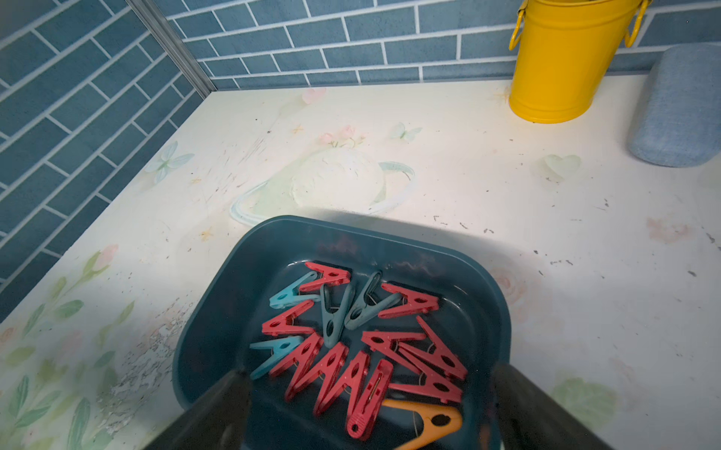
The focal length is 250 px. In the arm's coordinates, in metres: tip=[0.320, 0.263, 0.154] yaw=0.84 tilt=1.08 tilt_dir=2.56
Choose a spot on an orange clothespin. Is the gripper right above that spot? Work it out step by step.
Orange clothespin: at (441, 417)
Where the gripper would land: (410, 399)
Offset right in the image ≈ 0.023 m
Offset up in the image ≈ -0.012 m
Image right, in the arm's axes = (cos(yaw), sin(yaw)) = (cos(0.84), sin(0.84)) = (0.667, 0.745)
Image up, in the arm's axes = (-sin(yaw), cos(yaw)) = (-0.745, 0.667)
Move = offset right × image right + offset up × image up = 0.023 × (0.667, 0.745) + (-0.012) × (-0.745, 0.667) = (0.024, 0.009) m
Target = tip + move = (0.320, 0.263) + (0.024, 0.009) = (0.344, 0.272) m
Distance to move = √(0.024² + 0.009²) = 0.026 m
Lined up (within 0.02 m)? 0.026 ≥ 0.02, so no
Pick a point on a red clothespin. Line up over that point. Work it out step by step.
Red clothespin: at (421, 302)
Where the gripper would land: (410, 399)
Offset right in the image ≈ 0.018 m
Offset up in the image ≈ 0.074 m
Image right, in the arm's axes = (cos(yaw), sin(yaw)) = (cos(0.84), sin(0.84)) = (0.667, 0.745)
Image up, in the arm's axes = (-sin(yaw), cos(yaw)) = (-0.745, 0.667)
Move = offset right × image right + offset up × image up = 0.018 × (0.667, 0.745) + 0.074 × (-0.745, 0.667) = (-0.043, 0.063) m
Target = tip + move = (0.320, 0.263) + (-0.043, 0.063) = (0.277, 0.326) m
Distance to move = √((-0.043)² + 0.063²) = 0.076 m
Lined up to begin with (within 0.02 m)? 0.076 ≥ 0.02, so no
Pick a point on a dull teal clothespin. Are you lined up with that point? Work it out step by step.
Dull teal clothespin: at (281, 345)
Where the gripper would land: (410, 399)
Offset right in the image ≈ -0.122 m
Offset up in the image ≈ 0.043 m
Image right, in the arm's axes = (cos(yaw), sin(yaw)) = (cos(0.84), sin(0.84)) = (0.667, 0.745)
Image up, in the arm's axes = (-sin(yaw), cos(yaw)) = (-0.745, 0.667)
Move = offset right × image right + offset up × image up = -0.122 × (0.667, 0.745) + 0.043 × (-0.745, 0.667) = (-0.113, -0.062) m
Target = tip + move = (0.320, 0.263) + (-0.113, -0.062) = (0.207, 0.201) m
Distance to move = √((-0.113)² + (-0.062)²) = 0.129 m
Lined up (within 0.02 m)? 0.129 ≥ 0.02, so no
